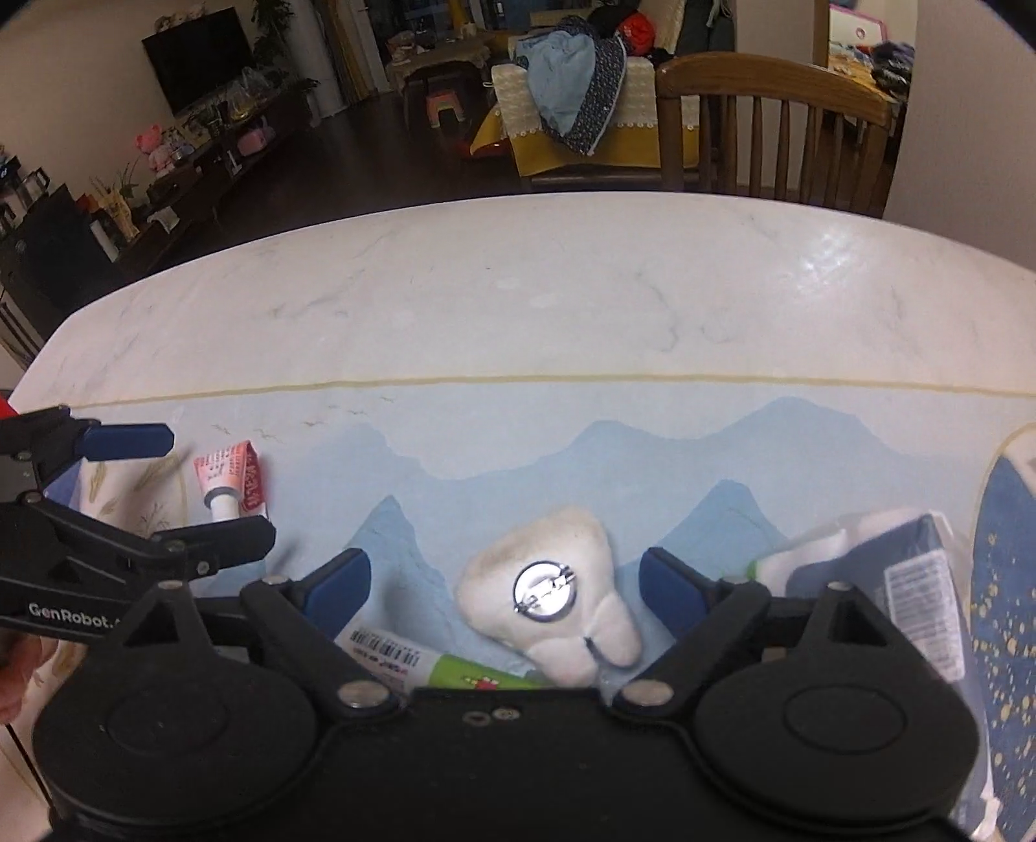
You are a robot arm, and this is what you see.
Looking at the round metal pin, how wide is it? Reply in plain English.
The width of the round metal pin is 1.9 centimeters.
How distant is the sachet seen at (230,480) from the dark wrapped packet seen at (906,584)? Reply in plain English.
A straight line from the dark wrapped packet to the sachet would be 23.6 centimeters long.
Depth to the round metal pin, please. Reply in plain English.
In this image, the depth of the round metal pin is roughly 13.8 centimeters.
